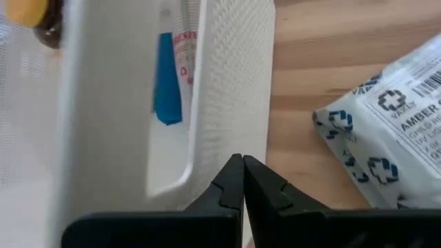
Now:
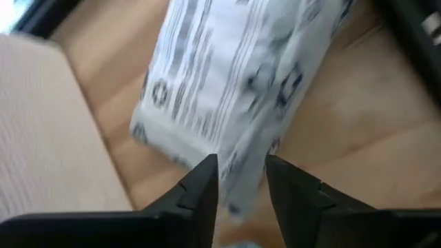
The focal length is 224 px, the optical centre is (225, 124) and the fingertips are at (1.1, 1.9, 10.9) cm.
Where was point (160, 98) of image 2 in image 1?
[391, 104]
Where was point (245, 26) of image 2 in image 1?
out of view
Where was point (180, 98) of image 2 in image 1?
[423, 116]
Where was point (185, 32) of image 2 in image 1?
out of view
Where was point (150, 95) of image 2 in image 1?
[376, 95]
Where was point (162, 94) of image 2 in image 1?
[395, 102]
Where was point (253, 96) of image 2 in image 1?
out of view
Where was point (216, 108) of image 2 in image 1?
out of view
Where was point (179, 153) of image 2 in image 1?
[390, 159]
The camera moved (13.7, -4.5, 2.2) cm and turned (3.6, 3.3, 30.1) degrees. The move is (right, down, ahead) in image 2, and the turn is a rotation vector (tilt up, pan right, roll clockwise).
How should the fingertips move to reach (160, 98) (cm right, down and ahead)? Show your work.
Match in image 1: (391, 104)
Lens distortion: small
With the camera's turn undone = (391, 104) rotated by (-3.6, -3.3, -30.1) degrees = (343, 45)
Disparity in x = 343 - 160 = 183 px
Pixels from centre = 343 - 225 = 118 px
Depth = (focal length * move right - pixels from centre * move ahead) / disparity = (224 * 13.7 - 118 * 2.2) / 183 = (3068.8 - 259.6) / 183 = 2809.2 / 183 = 15.4 cm
Right of the camera = (x - centre x) * depth / focal length = (160 - 225) * 15.4 / 224 = -4.5 cm
Down from the camera = (y - centre y) * depth / focal length = (98 - 124) * 15.4 / 224 = -1.8 cm
Offset = (right, down, depth) - fingertips = (-4.5, -1.8, 15.4) - (1.1, 1.9, 10.9) = (-5.6, -3.7, 4.5) cm
Between the fingers? no
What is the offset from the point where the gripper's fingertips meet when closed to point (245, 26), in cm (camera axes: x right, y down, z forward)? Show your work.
Match in image 1: out of view, so can't triangulate
Depth ≈ 11.7 cm
Right of the camera = (x - centre x) * depth / focal length = (245 - 225) * 11.7 / 224 = 1.0 cm
Down from the camera = (y - centre y) * depth / focal length = (26 - 124) * 11.7 / 224 = -5.1 cm
Offset = (right, down, depth) - fingertips = (1.0, -5.1, 11.7) - (1.1, 1.9, 10.9) = (-0.1, -7.0, 0.8) cm
Between the fingers? no
